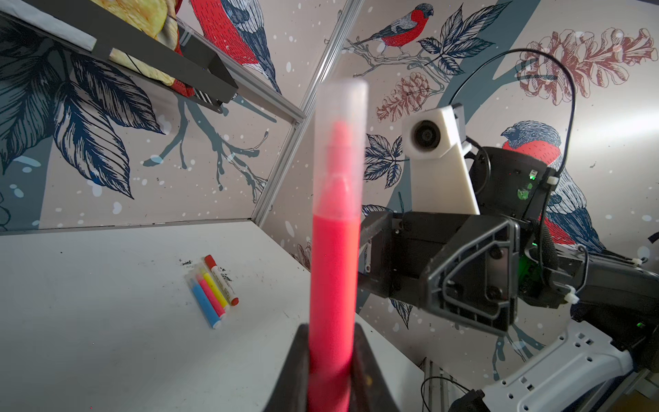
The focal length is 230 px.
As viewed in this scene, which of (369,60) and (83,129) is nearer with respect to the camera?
(83,129)

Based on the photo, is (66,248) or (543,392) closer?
(543,392)

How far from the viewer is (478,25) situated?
2.039 ft

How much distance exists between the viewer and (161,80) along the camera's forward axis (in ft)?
1.177

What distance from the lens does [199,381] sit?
0.334m

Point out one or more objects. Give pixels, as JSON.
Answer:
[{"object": "translucent cap", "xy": [340, 142]}]

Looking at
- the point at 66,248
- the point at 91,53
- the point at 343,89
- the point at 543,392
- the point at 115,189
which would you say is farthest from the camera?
the point at 115,189

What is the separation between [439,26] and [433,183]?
27.60 inches

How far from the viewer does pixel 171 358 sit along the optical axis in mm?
342

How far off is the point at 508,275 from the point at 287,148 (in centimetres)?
82.0

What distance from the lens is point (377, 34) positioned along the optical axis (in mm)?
744

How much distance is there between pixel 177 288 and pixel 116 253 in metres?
0.135

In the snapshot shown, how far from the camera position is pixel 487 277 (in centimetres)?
14.0

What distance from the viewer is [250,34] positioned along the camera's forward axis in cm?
59.4

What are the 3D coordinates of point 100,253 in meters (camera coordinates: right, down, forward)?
(-0.425, 0.093, 0.432)

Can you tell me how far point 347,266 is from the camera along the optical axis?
6.7 centimetres

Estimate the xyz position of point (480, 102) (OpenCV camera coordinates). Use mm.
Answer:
(407, -245, 617)

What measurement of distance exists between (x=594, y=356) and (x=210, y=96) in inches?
28.92
